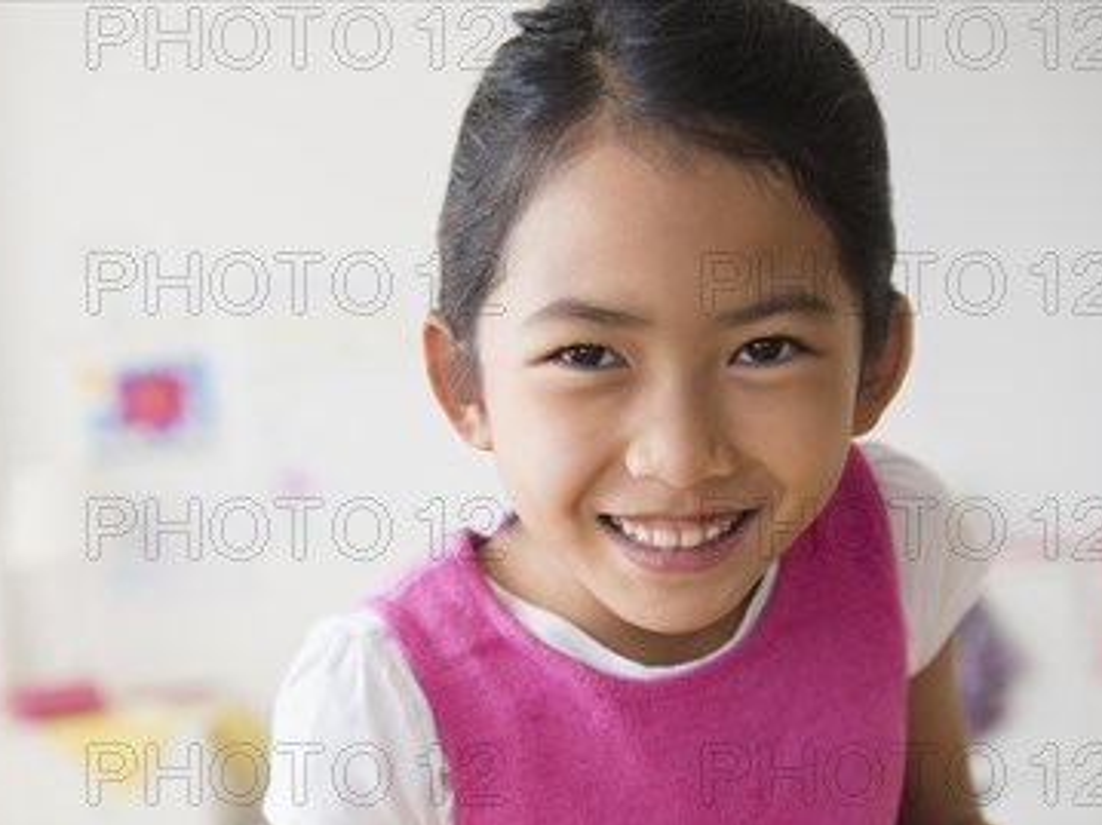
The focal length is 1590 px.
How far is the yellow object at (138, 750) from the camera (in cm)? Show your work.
Edge pixels: (39, 729), (268, 767)
Actual size ≈ 37.6 cm
Apparent size = √((268 - 39)² + (767 - 729)²) = 232 px
Distance = focal length × actual size / apparent size = 1590 × 37.6 / 232 = 257.7 cm
